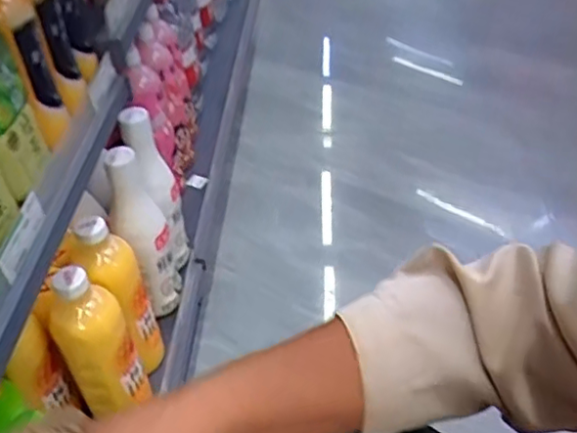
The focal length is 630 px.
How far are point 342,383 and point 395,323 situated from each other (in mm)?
49

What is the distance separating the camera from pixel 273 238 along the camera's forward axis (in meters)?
1.340

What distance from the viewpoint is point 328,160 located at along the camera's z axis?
1.568 meters

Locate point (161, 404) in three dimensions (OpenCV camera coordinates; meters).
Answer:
(-0.064, 0.095, 0.317)

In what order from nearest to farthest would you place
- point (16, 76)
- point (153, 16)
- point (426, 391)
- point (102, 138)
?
point (426, 391), point (16, 76), point (102, 138), point (153, 16)

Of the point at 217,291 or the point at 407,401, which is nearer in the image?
the point at 407,401

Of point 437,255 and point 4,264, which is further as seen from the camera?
point 4,264

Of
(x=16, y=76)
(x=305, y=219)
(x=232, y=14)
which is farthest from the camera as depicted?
(x=232, y=14)

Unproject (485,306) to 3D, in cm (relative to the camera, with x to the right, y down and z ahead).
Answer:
(11.6, 5.3, 37.1)

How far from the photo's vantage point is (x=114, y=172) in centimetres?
84.6

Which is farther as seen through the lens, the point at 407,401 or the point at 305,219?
the point at 305,219

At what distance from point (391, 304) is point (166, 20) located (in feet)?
3.315

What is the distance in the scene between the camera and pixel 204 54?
155.8cm

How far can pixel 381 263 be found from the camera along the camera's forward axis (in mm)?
1273

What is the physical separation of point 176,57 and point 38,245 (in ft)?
2.347

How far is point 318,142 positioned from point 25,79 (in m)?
1.046

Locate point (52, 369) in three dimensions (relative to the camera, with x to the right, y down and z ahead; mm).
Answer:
(-298, 194, 790)

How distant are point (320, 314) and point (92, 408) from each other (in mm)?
490

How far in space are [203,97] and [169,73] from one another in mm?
327

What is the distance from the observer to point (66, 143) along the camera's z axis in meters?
0.725

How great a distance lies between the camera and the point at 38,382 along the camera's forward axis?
769 millimetres

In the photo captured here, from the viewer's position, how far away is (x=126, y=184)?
2.807ft

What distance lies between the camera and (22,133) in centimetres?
64.7
